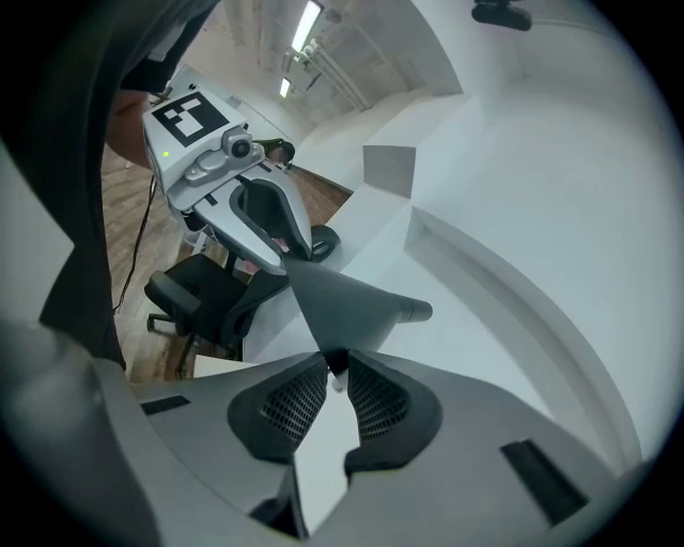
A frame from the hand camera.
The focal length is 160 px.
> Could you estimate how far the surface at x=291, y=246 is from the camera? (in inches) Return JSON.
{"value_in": 6.3}
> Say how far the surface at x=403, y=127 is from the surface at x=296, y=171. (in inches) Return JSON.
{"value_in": 135.2}
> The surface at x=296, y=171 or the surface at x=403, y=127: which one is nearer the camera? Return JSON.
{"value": "surface at x=403, y=127"}
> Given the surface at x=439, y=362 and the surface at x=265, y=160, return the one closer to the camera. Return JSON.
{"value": "surface at x=265, y=160"}
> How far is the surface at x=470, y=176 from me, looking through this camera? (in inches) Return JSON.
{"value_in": 18.7}
